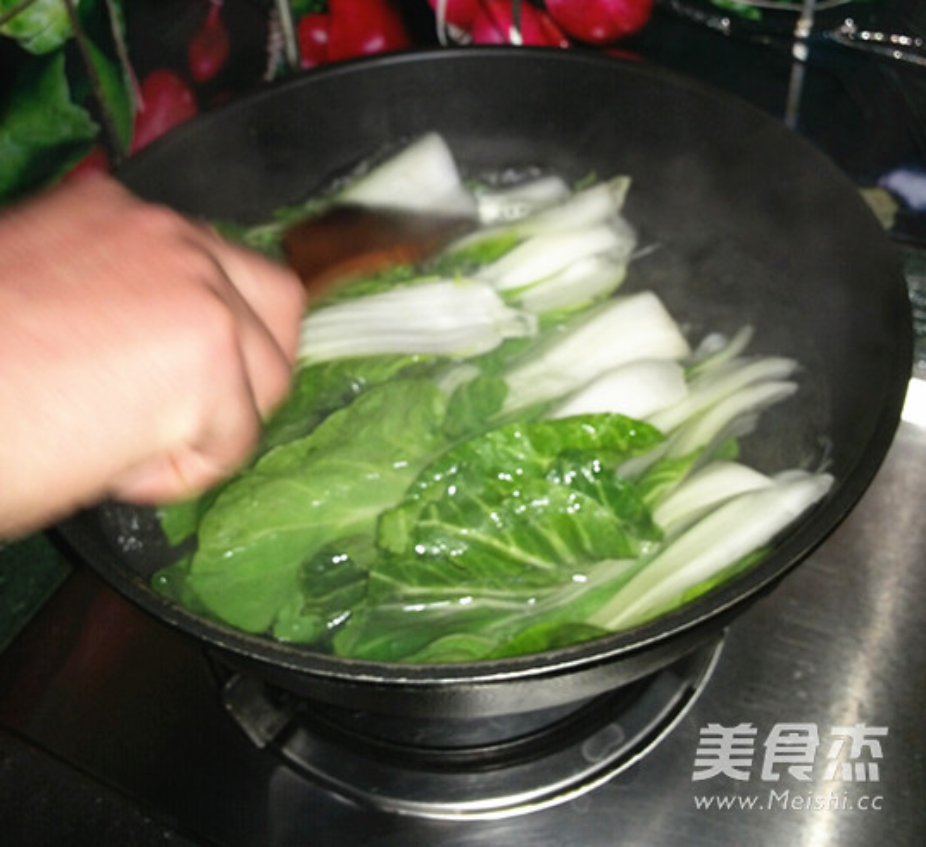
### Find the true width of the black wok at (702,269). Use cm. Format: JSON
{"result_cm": 33.8}

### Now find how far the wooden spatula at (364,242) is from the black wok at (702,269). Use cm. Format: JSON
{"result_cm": 13.8}

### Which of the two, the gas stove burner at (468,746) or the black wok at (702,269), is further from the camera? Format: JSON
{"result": "black wok"}

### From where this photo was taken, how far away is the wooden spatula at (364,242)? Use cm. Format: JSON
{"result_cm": 67.4}

